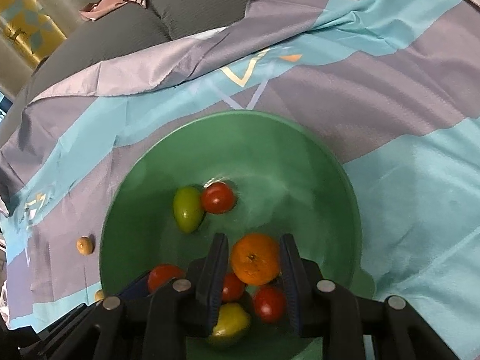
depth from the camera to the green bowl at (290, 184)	0.215 m
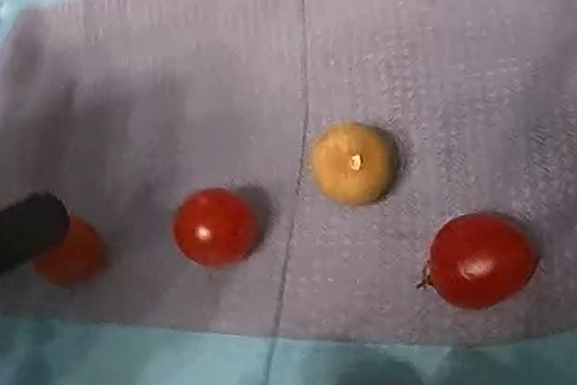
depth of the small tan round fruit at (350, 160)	0.169 m
